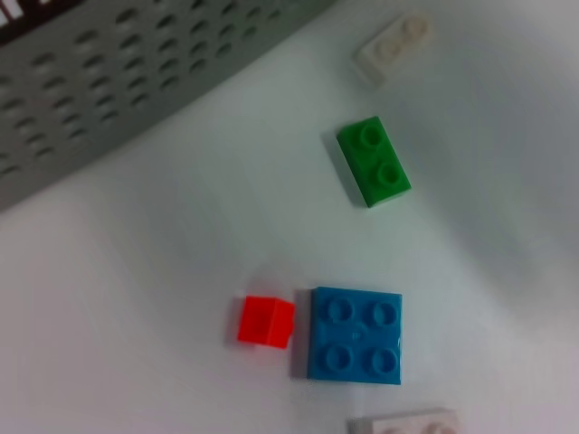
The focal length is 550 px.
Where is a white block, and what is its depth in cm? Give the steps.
Pixel: (399, 42)
Edge pixels: (364, 73), (426, 17)
Size in the image = sqrt((426 - 364)^2 + (73 - 17)^2) = 84 px
Actual size ≈ 3.2 cm
Distance from the camera = focal length * actual size / size in the image = 550 * 3.2 / 84 = 21.0 cm
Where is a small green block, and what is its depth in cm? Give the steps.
Pixel: (374, 165)
Edge pixels: (355, 123), (389, 197)
Size in the image = sqrt((389 - 355)^2 + (197 - 123)^2) = 81 px
Actual size ≈ 3.1 cm
Distance from the camera = focal length * actual size / size in the image = 550 * 3.1 / 81 = 21.0 cm
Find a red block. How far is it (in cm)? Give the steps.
Pixel: (266, 325)
Edge pixels: (241, 317), (292, 325)
Size in the image = sqrt((292 - 241)^2 + (325 - 317)^2) = 52 px
Actual size ≈ 1.8 cm
Distance from the camera = focal length * actual size / size in the image = 550 * 1.8 / 52 = 19.0 cm
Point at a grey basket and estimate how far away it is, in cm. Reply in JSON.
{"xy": [89, 79], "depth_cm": 13.4}
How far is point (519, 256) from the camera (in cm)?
21.7
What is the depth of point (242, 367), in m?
0.19
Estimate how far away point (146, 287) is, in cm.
18.8
